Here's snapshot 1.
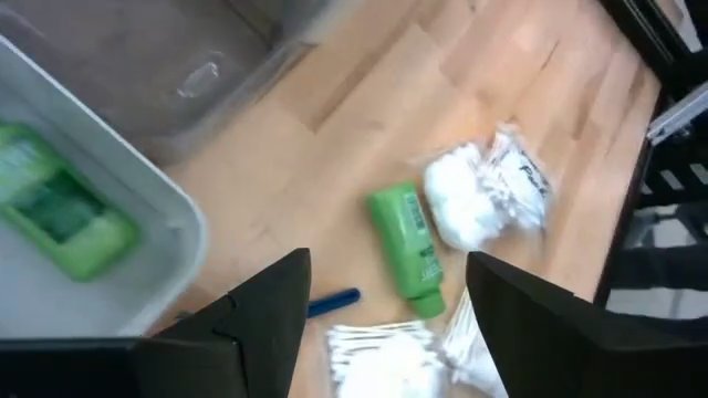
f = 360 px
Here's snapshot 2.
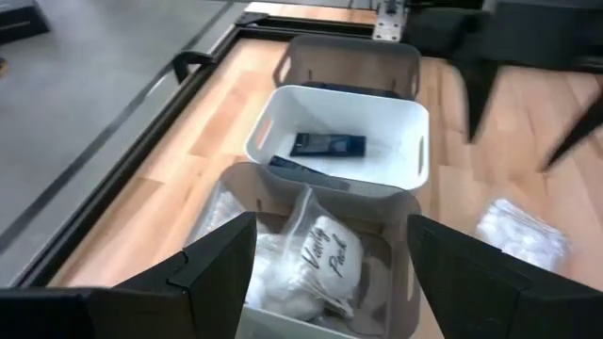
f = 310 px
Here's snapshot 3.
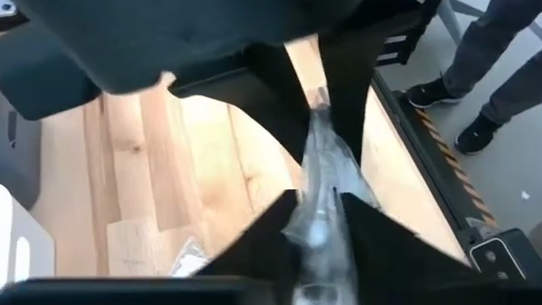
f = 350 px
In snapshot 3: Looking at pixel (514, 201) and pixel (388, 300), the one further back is pixel (514, 201).
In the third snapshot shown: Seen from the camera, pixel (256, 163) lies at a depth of 36.6 cm.
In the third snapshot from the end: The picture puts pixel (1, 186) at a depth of 16.2 cm.
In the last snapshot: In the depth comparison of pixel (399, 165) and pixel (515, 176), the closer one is pixel (399, 165).
